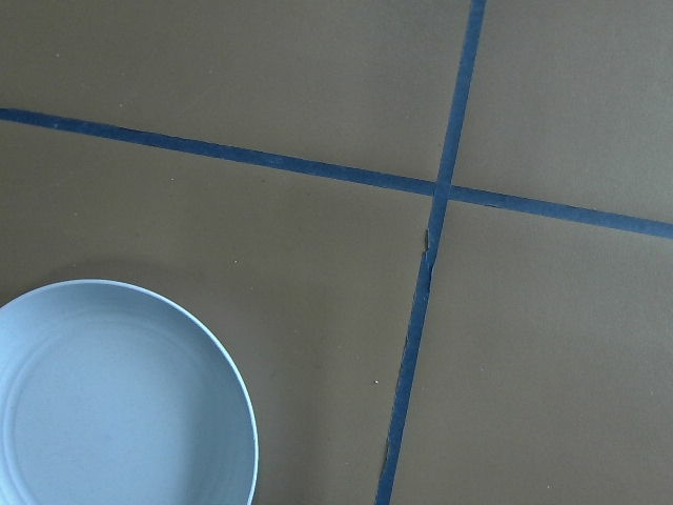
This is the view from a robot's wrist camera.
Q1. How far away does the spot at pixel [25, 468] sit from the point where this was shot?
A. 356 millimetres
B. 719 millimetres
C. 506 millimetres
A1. A

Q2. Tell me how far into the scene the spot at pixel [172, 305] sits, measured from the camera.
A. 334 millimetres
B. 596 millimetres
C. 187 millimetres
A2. A

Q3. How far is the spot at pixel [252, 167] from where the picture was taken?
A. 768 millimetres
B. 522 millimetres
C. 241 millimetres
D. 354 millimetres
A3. D

